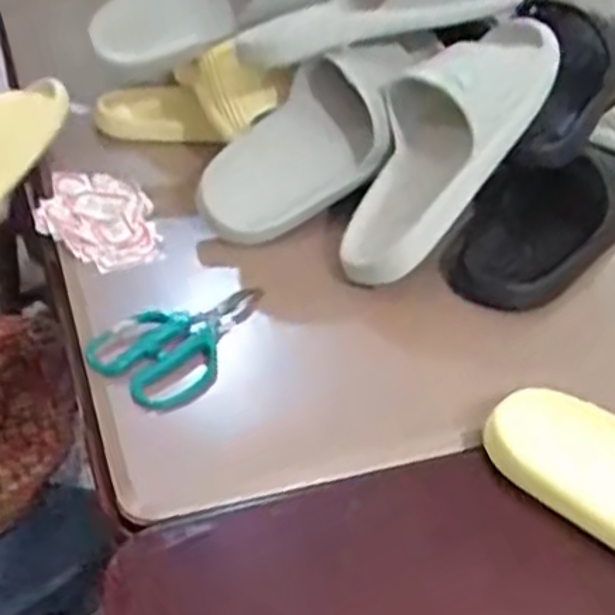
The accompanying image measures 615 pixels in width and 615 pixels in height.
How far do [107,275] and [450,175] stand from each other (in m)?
0.29

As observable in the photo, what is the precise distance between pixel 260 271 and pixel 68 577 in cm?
38.1

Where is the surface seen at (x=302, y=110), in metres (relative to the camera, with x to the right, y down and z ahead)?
(-0.005, -0.179, 0.805)

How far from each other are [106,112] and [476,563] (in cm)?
62.5

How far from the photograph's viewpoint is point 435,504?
588 mm

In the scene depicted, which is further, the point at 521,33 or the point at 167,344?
the point at 521,33

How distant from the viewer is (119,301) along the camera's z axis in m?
0.74

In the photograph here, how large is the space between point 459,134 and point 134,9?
1.040 ft

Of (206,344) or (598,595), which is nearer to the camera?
(598,595)

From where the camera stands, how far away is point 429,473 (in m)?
0.59

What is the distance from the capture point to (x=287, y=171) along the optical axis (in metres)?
0.79

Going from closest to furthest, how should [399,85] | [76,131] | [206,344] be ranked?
[206,344]
[399,85]
[76,131]

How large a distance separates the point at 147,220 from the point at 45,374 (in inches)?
13.55

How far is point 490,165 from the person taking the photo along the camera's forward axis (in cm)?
70.9

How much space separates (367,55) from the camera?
0.77 m

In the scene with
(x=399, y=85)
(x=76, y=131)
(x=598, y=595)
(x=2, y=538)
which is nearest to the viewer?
(x=598, y=595)

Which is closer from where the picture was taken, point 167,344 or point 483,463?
point 483,463

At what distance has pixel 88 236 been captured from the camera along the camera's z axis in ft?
2.45

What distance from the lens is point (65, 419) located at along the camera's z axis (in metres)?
1.02

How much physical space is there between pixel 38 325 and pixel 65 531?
0.31 m

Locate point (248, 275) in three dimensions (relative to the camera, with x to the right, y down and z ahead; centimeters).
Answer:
(-5.0, -2.7, 74.9)

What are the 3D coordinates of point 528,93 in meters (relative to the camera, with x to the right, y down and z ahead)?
(0.176, -0.171, 0.719)

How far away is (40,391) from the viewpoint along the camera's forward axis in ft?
3.38
